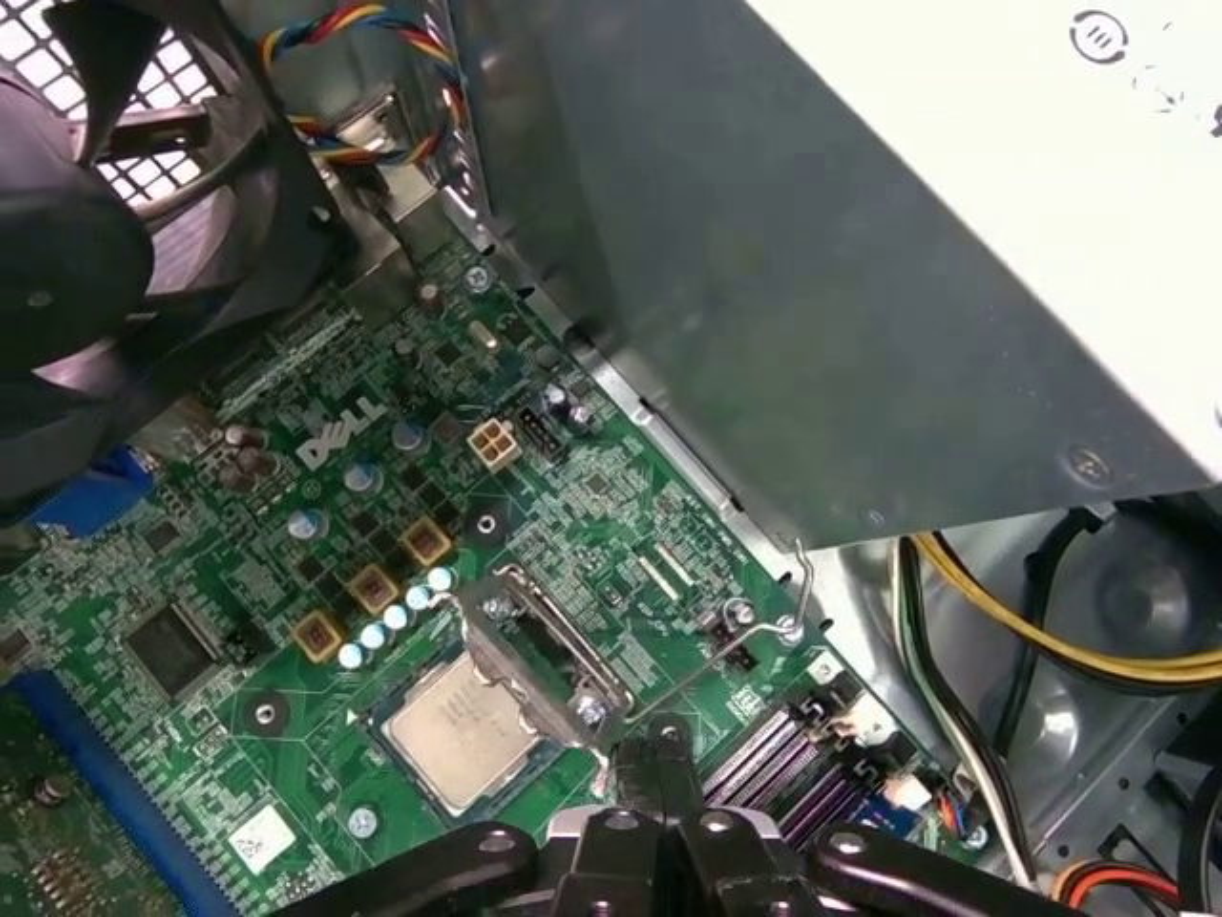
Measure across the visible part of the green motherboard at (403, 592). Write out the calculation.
Real size ≈ 15.9 cm
Endpoints: (165, 812), (609, 403)
Size in the image = √((609 - 165)² + (812 - 403)²) = 604 px
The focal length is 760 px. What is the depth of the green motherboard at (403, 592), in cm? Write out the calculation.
Depth = focal length × real size / size in the image = 760 × 15.9 / 604 = 20.0 cm
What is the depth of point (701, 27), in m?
0.087
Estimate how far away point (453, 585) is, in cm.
20.4
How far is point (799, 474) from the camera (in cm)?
16.6
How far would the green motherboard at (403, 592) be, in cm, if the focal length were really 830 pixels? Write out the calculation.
Depth = focal length × real size / size in the image = 830 × 15.9 / 604 = 21.8 cm
